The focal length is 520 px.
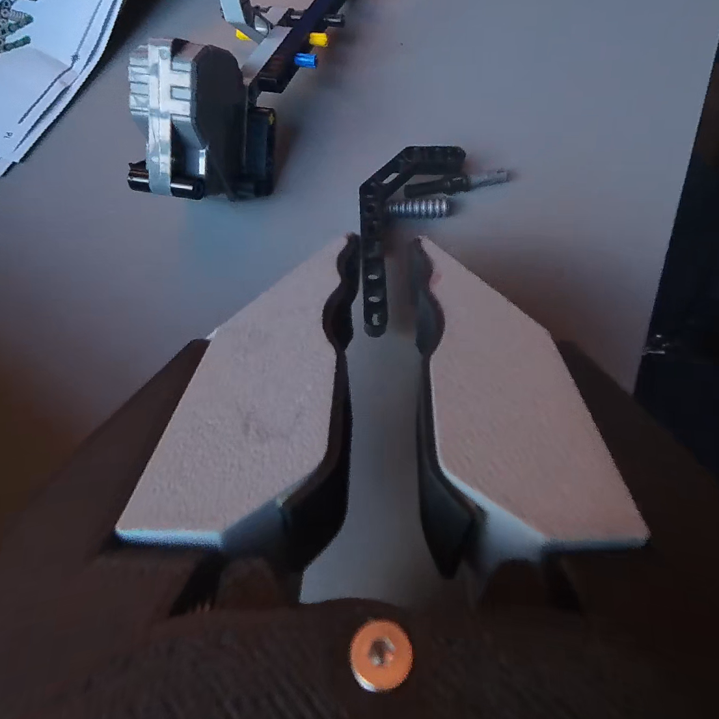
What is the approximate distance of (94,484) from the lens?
0.07 meters

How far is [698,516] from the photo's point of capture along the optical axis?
0.220ft

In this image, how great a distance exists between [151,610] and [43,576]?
0.01 m

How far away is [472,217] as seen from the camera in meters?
0.19

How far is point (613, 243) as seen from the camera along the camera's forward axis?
18.5cm

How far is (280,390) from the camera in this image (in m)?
0.09

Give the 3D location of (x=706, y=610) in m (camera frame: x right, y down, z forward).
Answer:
(0.038, 0.026, 0.059)

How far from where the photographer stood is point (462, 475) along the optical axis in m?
0.07

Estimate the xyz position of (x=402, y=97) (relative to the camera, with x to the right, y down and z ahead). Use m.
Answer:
(0.019, -0.113, 0.209)

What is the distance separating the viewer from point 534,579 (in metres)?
0.06

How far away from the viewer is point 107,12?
211mm

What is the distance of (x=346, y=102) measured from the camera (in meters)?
0.21

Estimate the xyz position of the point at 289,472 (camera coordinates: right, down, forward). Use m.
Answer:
(-0.009, 0.014, 0.075)
